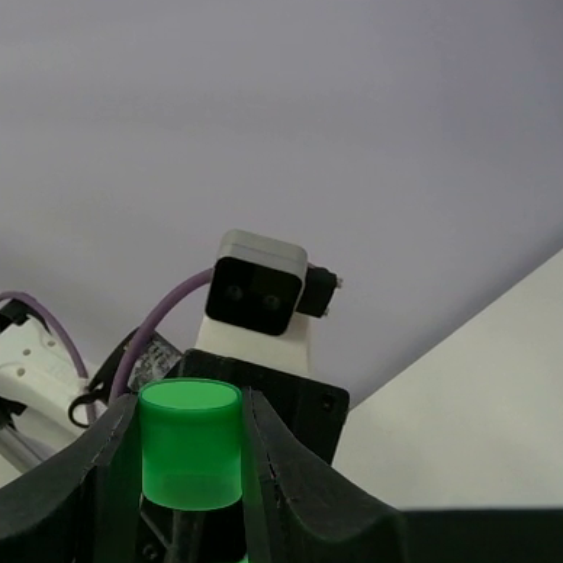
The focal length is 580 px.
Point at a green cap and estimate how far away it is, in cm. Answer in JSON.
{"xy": [189, 417], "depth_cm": 12.7}
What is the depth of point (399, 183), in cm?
70.6
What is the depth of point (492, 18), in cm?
63.9
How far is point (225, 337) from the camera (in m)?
0.275
